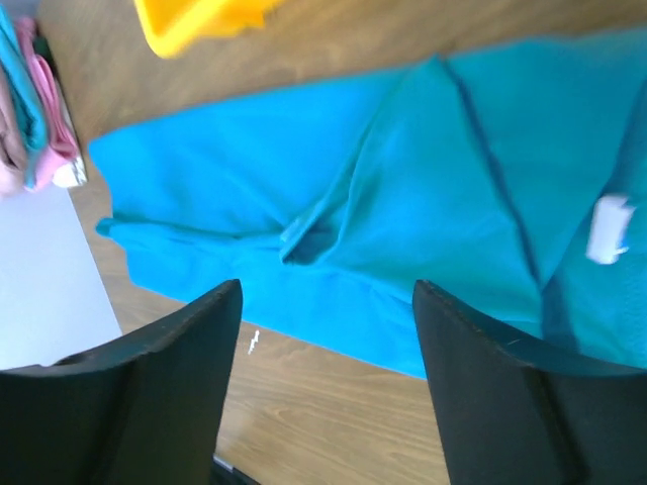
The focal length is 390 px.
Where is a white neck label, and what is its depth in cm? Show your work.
Pixel: (609, 228)
Edge pixels: (601, 264), (617, 194)
Size in pixels = √((617 - 601)² + (264 - 194)²) = 72 px
Actual size ≈ 3.1 cm
Depth = focal length · actual size / size in pixels = 390 · 3.1 / 72 = 16.8 cm
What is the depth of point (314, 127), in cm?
27.1
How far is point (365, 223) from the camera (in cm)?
25.8
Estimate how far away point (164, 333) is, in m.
0.087
